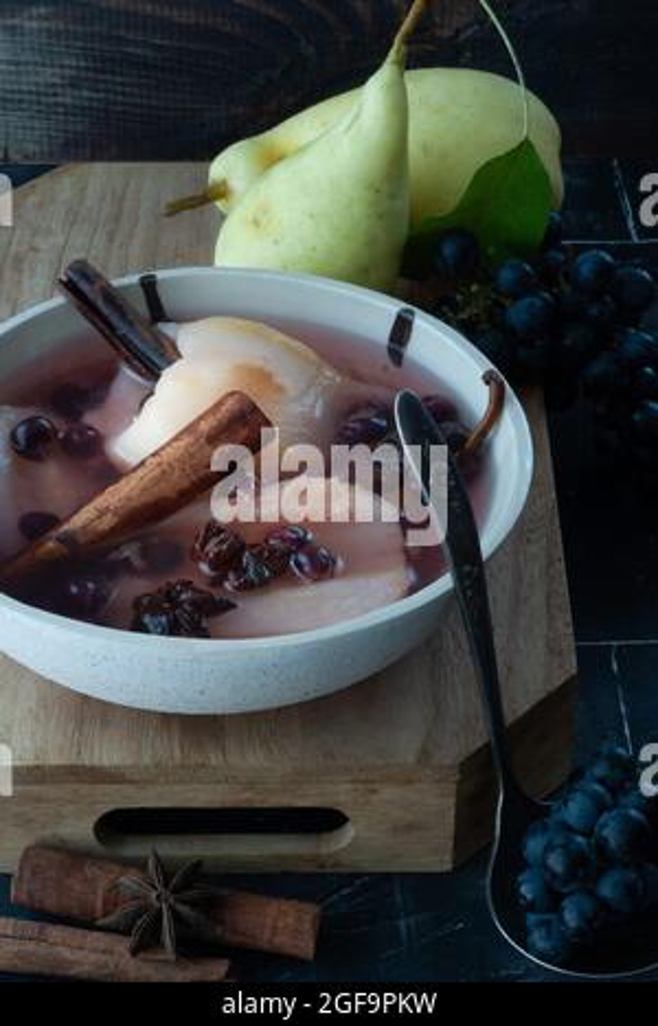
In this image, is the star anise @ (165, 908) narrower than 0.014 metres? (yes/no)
No
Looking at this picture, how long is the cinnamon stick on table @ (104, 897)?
8.2 centimetres
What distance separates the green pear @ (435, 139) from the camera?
87.6 centimetres
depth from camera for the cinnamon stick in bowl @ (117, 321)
78.4 centimetres
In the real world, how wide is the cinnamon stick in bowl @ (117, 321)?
1.2 centimetres
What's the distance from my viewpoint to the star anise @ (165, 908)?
71.9 centimetres
